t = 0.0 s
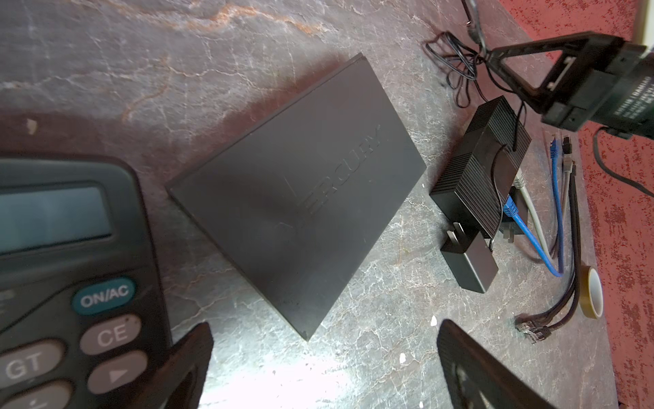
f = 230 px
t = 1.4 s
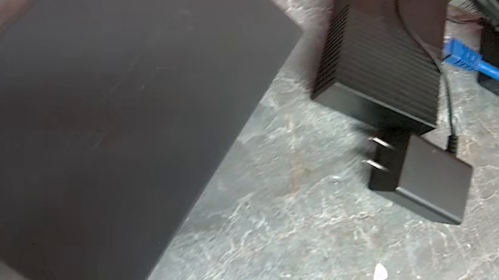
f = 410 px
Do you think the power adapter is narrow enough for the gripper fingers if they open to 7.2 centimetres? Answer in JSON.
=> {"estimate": true}
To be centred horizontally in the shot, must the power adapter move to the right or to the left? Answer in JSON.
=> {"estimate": "left"}
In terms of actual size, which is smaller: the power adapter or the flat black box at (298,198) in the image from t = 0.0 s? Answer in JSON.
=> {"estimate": "power adapter"}
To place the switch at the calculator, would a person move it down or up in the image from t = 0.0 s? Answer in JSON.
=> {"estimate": "down"}
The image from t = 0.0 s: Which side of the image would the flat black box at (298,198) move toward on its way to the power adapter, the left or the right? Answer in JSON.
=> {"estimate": "right"}
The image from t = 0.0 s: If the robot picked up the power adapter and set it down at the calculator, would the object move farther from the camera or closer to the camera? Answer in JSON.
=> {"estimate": "closer"}
